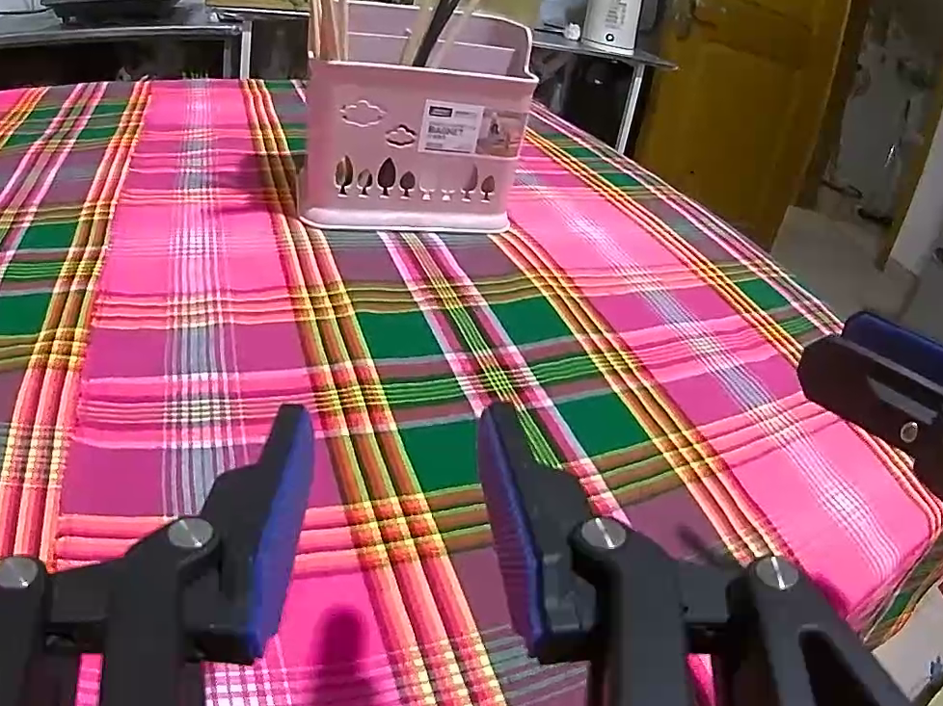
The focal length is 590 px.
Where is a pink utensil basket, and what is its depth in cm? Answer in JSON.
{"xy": [403, 145], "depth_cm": 36.6}
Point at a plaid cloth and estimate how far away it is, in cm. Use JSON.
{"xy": [71, 302], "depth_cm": 27.8}
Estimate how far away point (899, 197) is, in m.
2.92
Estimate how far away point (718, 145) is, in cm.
166.8
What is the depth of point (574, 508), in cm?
8.4
